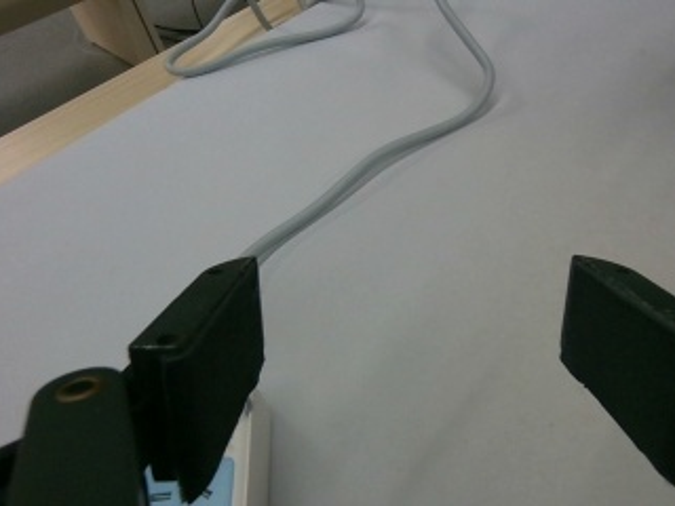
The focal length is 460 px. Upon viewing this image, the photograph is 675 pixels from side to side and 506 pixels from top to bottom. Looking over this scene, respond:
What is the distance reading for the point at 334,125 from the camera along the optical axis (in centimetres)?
32.7

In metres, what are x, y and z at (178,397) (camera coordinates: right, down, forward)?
(-0.023, 0.021, 0.070)

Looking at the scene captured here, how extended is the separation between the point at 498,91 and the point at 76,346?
31.4 centimetres

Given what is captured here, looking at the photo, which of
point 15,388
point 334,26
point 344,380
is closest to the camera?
point 344,380

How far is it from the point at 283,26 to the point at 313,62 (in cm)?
7.5

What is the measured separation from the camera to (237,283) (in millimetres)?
88

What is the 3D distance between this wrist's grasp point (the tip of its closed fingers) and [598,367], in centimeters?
4.4

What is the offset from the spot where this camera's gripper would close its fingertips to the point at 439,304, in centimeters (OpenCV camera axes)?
(3.2, 1.8, 11.3)

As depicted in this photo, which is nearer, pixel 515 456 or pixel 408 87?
pixel 515 456

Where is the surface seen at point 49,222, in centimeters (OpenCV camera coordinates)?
(-17.8, -1.9, 30.0)

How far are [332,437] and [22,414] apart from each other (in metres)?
0.144

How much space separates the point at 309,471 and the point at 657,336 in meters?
0.153

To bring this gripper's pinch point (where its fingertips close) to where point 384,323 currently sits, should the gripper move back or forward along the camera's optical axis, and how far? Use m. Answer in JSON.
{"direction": "forward", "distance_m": 0.111}

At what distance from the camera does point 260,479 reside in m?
0.174

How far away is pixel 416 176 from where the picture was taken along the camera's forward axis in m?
0.285

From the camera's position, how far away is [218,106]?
35.9 centimetres

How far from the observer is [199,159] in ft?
1.051

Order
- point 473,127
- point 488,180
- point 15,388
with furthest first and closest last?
point 473,127 > point 488,180 > point 15,388

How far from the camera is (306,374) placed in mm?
213

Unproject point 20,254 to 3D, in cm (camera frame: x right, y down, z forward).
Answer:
(-18.6, 0.1, 28.6)

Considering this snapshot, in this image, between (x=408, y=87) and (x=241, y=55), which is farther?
(x=241, y=55)

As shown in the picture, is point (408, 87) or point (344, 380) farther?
point (408, 87)

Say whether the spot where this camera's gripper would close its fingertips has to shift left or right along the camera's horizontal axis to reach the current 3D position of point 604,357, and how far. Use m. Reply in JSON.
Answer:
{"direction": "right", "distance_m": 0.031}

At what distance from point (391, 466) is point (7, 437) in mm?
171

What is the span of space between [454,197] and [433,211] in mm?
18

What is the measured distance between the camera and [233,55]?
398mm

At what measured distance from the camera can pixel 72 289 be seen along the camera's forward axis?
26.4cm
